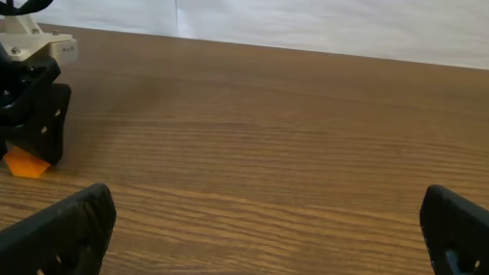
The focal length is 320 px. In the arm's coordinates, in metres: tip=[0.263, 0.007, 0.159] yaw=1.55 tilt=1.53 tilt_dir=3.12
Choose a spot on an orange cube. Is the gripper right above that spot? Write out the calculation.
Orange cube: pixel (26, 164)
Going straight down, the gripper lands: below the picture
Error right in the picture ≈ -0.230 m
Error up in the picture ≈ 0.161 m
Picture right, in the arm's axes = (cos(yaw), sin(yaw)) = (cos(1.55), sin(1.55)) = (0.021, 1.000)
Picture up, in the arm's axes = (-sin(yaw), cos(yaw)) = (-1.000, 0.021)
Move = error right · picture right + error up · picture up = -0.230 · (0.021, 1.000) + 0.161 · (-1.000, 0.021) = (-0.166, -0.227) m
New position = tip + move = (0.263, 0.007) + (-0.166, -0.227) = (0.097, -0.220) m
Distance to move = √((-0.166)² + (-0.227)²) = 0.281 m
Lined up (within 0.02 m)? 0.281 ≥ 0.02, so no
